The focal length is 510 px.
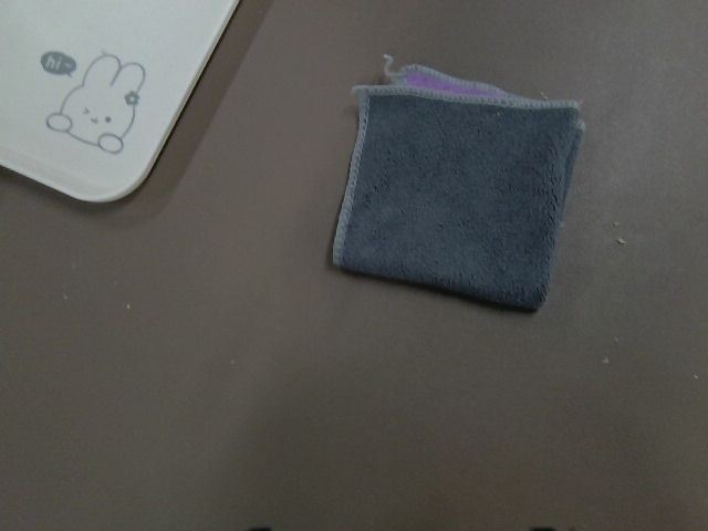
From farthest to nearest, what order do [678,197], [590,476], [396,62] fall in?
[396,62], [678,197], [590,476]

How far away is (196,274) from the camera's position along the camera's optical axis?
312 mm

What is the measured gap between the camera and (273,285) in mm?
306

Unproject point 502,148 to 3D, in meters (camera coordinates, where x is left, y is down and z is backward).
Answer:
(-0.086, -0.067, -0.299)

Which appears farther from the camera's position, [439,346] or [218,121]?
[218,121]

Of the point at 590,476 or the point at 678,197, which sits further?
the point at 678,197

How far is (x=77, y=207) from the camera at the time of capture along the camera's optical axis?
1.077ft

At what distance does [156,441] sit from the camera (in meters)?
0.296

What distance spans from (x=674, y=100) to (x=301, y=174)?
0.745 feet

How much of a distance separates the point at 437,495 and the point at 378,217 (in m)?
0.156

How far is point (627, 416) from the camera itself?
274 millimetres

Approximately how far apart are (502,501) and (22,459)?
27.7 cm

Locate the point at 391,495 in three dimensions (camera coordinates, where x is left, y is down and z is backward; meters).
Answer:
(-0.019, 0.126, -0.278)

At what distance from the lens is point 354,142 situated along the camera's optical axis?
0.318m

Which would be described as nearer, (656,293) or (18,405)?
(656,293)

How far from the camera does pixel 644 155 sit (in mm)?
299

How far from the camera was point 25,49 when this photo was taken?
1.161 ft

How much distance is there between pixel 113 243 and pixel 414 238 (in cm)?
18.8

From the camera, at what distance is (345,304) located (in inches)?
11.80

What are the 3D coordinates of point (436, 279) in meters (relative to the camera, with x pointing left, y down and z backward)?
(-0.046, 0.009, -0.287)

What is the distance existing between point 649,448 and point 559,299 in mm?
90

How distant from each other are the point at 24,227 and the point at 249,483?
0.217 meters

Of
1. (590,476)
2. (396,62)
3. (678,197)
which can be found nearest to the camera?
(590,476)
